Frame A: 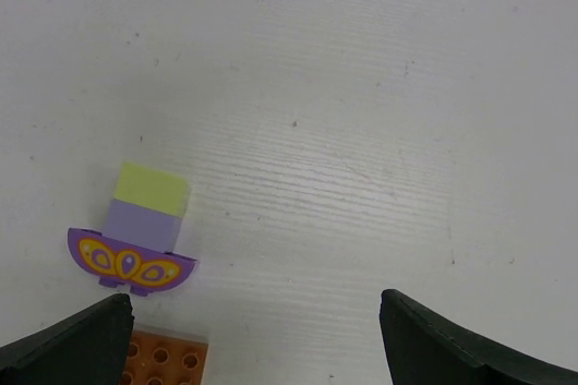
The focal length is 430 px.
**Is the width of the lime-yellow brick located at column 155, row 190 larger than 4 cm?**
no

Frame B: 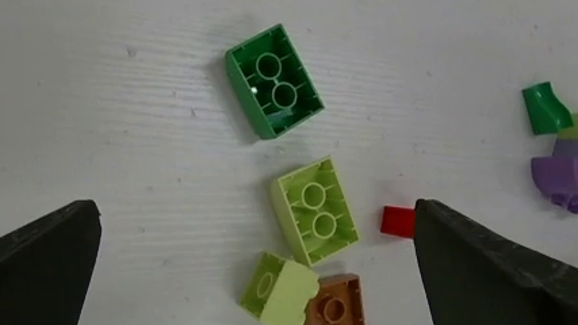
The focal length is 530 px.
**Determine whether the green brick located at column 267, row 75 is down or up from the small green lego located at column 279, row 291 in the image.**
up

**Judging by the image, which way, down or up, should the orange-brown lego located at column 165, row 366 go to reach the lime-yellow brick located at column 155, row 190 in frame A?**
up

